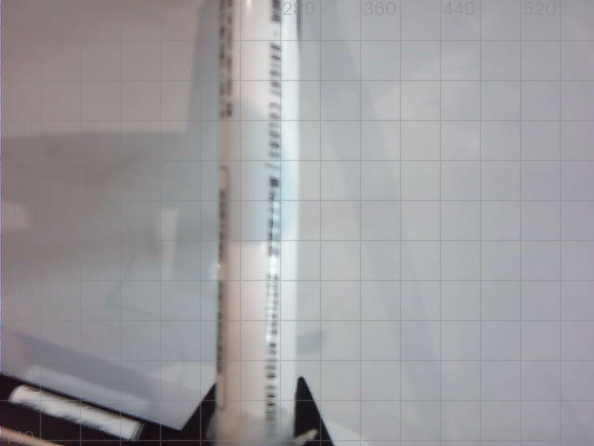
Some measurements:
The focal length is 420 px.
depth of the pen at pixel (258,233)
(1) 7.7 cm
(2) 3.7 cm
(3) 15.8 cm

1

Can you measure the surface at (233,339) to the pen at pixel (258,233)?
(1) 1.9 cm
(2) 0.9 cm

1

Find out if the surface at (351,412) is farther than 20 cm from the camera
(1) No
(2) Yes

2

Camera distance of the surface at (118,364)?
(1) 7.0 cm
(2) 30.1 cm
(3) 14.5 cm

2

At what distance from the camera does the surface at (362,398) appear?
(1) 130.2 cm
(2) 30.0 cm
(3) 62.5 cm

2

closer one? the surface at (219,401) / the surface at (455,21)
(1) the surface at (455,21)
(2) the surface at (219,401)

2

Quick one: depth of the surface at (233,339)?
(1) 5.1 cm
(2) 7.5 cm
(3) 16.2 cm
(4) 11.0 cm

2

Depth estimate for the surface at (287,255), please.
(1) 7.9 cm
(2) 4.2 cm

1

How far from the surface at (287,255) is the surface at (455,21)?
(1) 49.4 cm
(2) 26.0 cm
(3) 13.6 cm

2

